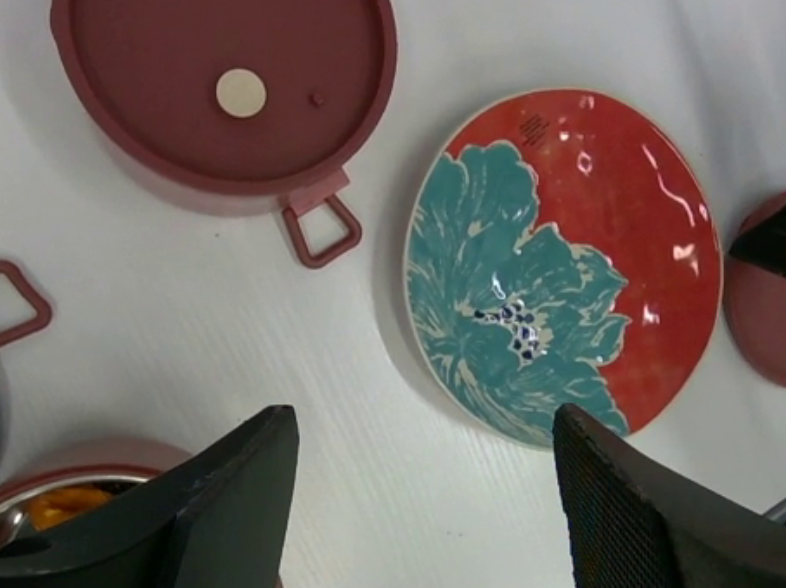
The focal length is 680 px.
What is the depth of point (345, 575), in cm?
38.3
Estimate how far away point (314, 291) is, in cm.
37.4
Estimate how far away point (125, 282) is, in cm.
34.3
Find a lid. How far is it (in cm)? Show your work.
Position in the image: (227, 47)
Edge pixels: (61, 56), (395, 56)
Apparent size = 395 − 61 = 334 px
True size ≈ 14.2 cm
Depth = focal length × true size / apparent size = 680 × 14.2 / 334 = 28.9 cm
